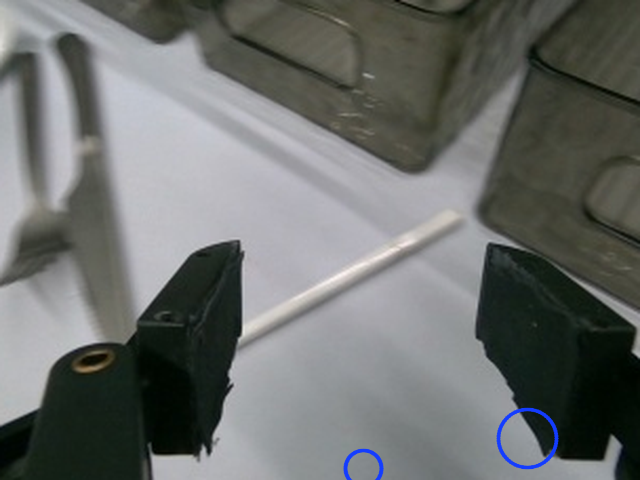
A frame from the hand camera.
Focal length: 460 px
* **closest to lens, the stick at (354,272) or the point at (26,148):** stick at (354,272)
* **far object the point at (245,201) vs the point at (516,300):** point at (245,201)
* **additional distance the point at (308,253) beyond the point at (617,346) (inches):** 4.7
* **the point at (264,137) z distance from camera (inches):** 8.9
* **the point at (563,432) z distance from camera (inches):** 2.9
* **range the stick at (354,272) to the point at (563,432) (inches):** 4.4
